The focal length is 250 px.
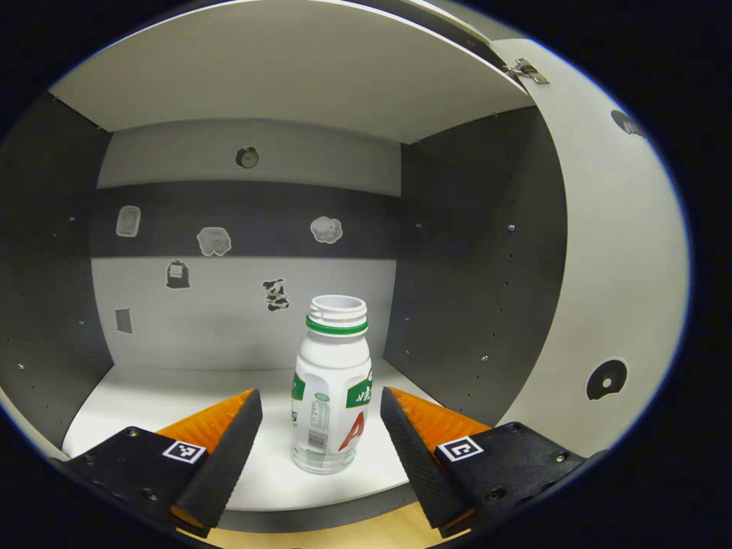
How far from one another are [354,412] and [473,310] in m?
0.193

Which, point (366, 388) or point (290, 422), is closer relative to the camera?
point (366, 388)

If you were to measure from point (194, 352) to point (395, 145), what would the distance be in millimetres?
500

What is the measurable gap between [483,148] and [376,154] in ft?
0.597

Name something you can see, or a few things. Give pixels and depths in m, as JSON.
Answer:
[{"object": "white bottle", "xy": [330, 389], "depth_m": 0.118}, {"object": "cabinet shelf", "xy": [156, 412], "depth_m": 0.166}]

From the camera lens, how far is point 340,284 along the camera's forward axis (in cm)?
35.9

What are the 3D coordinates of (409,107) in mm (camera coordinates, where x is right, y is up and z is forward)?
(69, 239, 239)

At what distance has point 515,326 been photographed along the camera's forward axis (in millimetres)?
207

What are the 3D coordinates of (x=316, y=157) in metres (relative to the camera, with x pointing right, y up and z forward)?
(-0.064, 0.194, 0.312)

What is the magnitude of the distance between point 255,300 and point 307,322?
21.9 centimetres

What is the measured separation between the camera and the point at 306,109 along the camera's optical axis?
0.250m

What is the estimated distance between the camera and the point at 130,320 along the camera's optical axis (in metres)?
0.221

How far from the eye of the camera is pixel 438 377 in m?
0.302

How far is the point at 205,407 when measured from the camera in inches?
8.42

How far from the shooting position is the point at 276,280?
31.6cm

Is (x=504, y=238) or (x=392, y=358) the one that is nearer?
(x=504, y=238)

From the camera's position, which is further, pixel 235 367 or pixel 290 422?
pixel 235 367

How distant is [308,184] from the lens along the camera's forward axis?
1.029 ft
